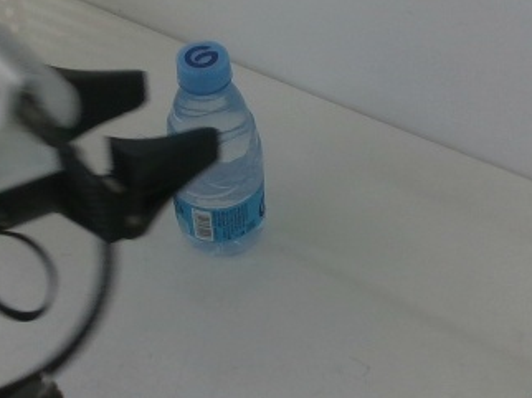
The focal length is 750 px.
the blue cap located at (202, 60) observed depth (centimeters) = 45
the blue cap located at (202, 60) width across (centimeters) = 3
